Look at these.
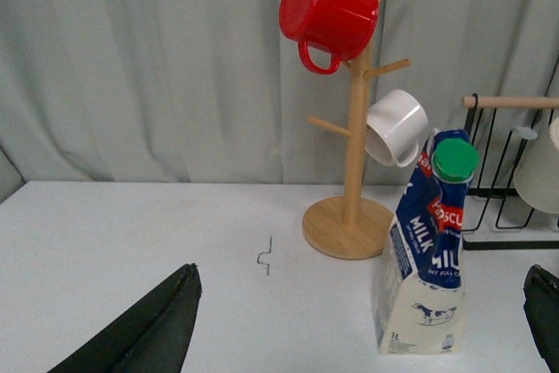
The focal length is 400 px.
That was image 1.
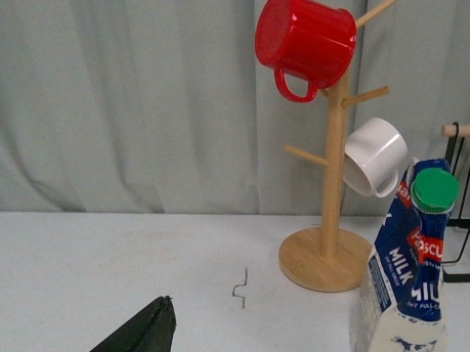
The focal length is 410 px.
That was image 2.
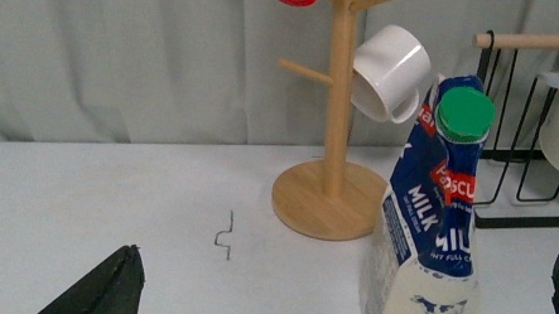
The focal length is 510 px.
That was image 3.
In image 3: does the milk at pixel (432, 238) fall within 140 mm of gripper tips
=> no
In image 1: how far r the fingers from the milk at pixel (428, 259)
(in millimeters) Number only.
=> 223
